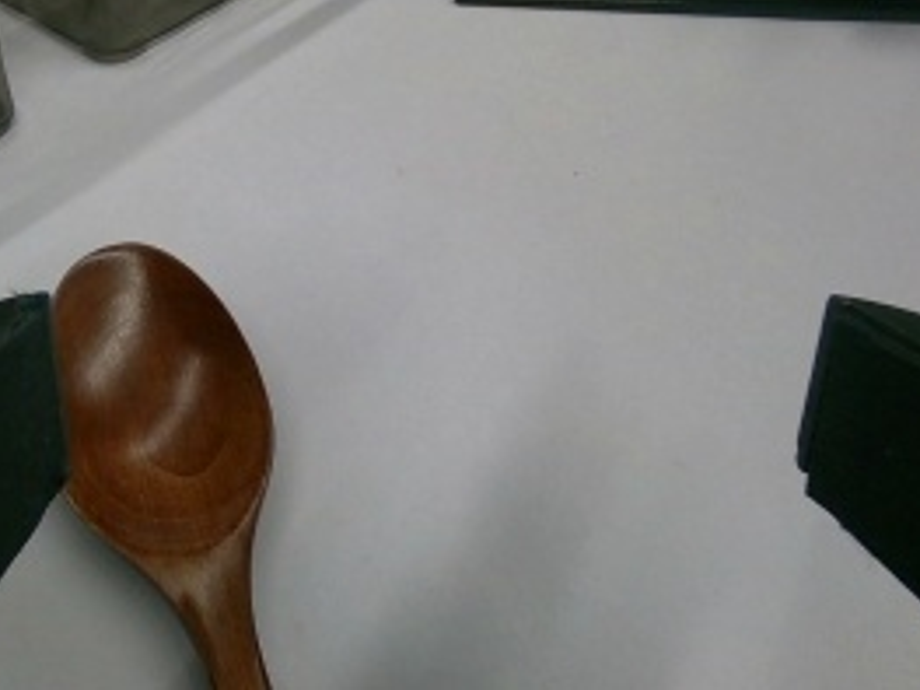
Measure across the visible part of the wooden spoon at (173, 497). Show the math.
Actual size ~ 7.5 cm
Edges: (151, 248), (185, 632)
Size in the image = sqrt((185 - 151)**2 + (632 - 248)**2) = 386 px
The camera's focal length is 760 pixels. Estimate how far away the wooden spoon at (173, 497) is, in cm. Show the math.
Distance from the camera = focal length * actual size / size in the image = 760 * 7.5 / 386 = 14.8 cm
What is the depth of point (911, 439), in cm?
7.1
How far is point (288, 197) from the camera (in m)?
0.20
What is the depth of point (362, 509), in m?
0.15
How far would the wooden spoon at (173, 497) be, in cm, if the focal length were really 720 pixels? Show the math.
Distance from the camera = focal length * actual size / size in the image = 720 * 7.5 / 386 = 14.0 cm
